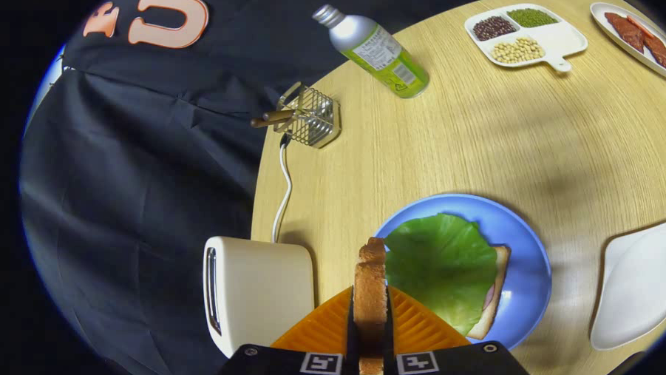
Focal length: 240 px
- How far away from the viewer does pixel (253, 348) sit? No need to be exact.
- 7 centimetres
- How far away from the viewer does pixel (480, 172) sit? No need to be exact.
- 22 centimetres
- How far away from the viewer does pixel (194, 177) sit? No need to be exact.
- 85 centimetres
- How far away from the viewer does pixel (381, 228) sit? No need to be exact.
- 26 centimetres
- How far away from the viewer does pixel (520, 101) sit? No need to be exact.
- 20 centimetres
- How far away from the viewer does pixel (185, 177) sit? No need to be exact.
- 82 centimetres
